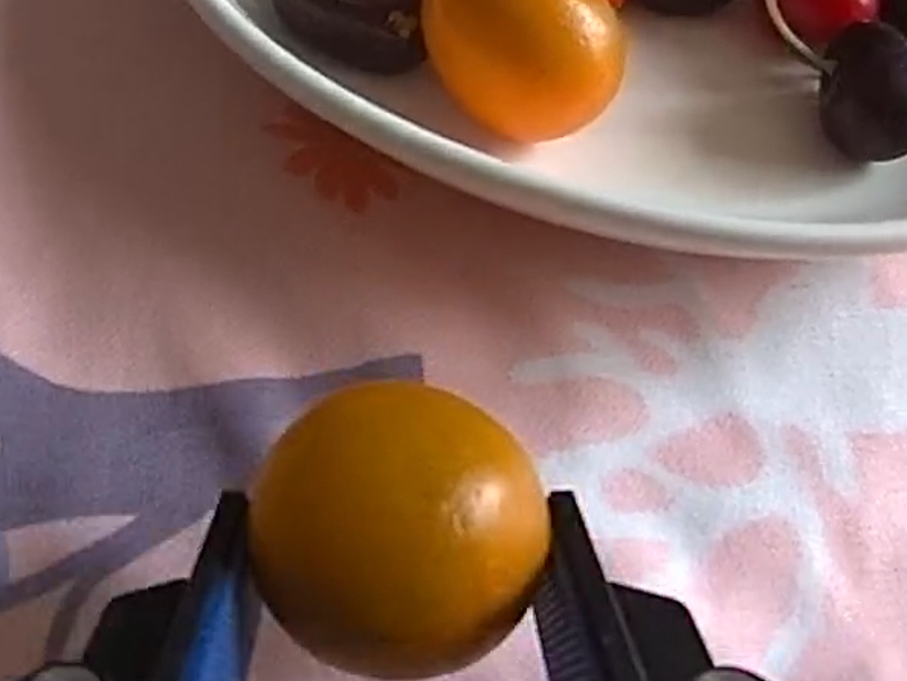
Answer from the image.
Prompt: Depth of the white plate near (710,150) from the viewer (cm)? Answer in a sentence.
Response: The camera is separated from the white plate near (710,150) by 18.7 centimeters.

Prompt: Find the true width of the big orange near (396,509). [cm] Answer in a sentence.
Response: The estimated width of the big orange near (396,509) is 3.4 centimeters.

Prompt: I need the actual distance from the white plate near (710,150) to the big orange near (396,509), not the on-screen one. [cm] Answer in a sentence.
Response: The Euclidean distance from the white plate near (710,150) to the big orange near (396,509) measures 12.2 centimeters.

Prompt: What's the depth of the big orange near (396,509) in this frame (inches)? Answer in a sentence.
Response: Relative to the camera, the big orange near (396,509) sits at a depth of 3.9 inches.

